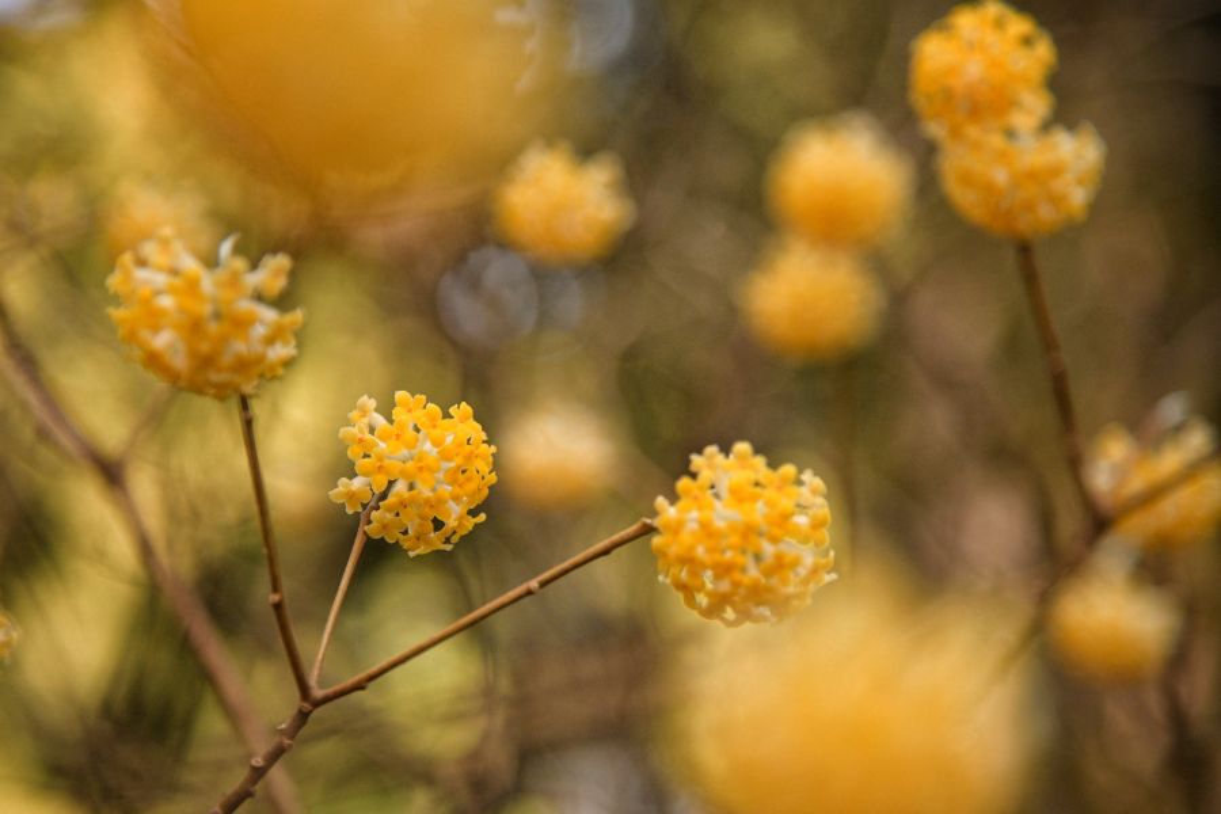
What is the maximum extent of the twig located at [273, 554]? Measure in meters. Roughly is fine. 0.07
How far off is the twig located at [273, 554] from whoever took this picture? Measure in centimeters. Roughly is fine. 35
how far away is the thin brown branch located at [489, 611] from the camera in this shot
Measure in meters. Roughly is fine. 0.36
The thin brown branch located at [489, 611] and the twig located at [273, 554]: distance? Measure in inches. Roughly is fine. 2
